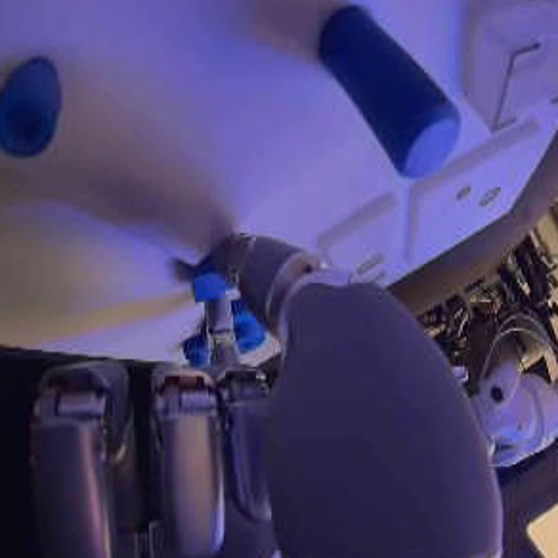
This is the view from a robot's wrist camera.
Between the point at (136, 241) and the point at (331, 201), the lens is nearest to the point at (136, 241).
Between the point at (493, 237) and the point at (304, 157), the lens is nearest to the point at (304, 157).
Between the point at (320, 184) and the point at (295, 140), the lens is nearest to the point at (295, 140).
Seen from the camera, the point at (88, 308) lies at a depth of 123 millimeters.
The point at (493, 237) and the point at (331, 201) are 370 millimeters apart.
